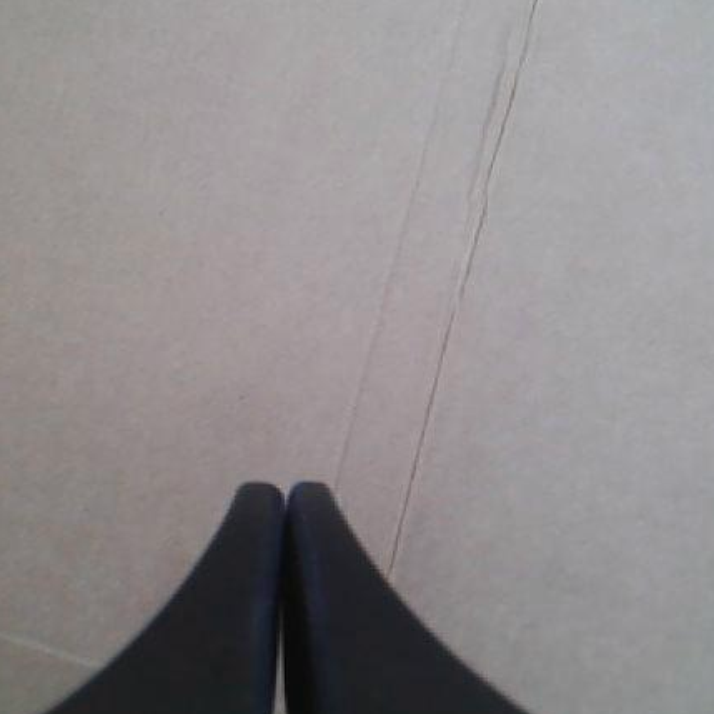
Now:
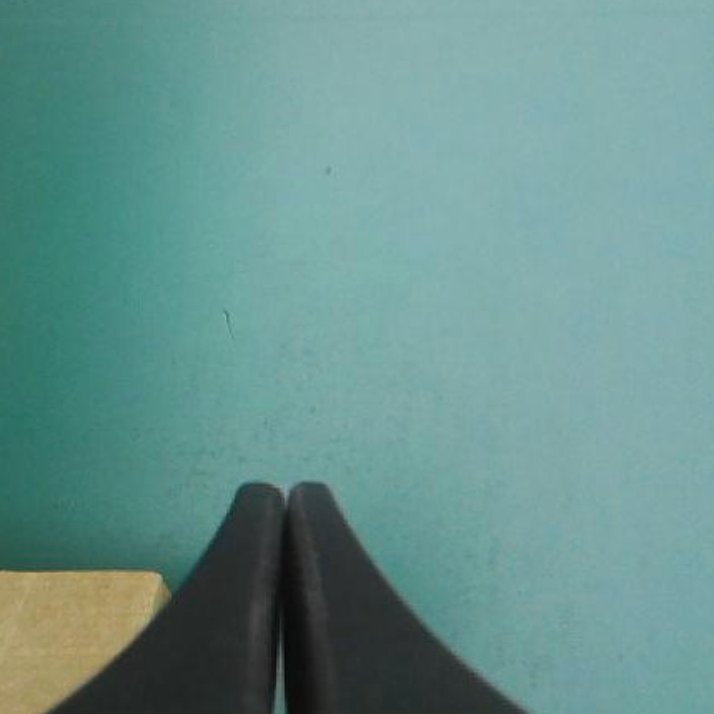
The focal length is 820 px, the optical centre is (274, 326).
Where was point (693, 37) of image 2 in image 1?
out of view
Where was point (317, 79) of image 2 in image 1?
out of view
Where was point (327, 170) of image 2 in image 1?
out of view
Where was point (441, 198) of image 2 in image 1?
out of view
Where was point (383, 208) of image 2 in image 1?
out of view
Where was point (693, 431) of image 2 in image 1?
out of view
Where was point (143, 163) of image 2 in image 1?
out of view
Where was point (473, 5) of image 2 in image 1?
out of view
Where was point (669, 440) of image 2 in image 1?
out of view
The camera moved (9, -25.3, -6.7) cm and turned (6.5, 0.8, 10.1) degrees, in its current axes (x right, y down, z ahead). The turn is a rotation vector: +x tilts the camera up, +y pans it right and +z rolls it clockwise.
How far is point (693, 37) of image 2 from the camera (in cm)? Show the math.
Match in image 1: out of view, so can't triangulate
Depth by eye: about 40.0 cm
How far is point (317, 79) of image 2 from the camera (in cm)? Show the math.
Match in image 1: out of view, so can't triangulate
Depth by eye: about 41.8 cm
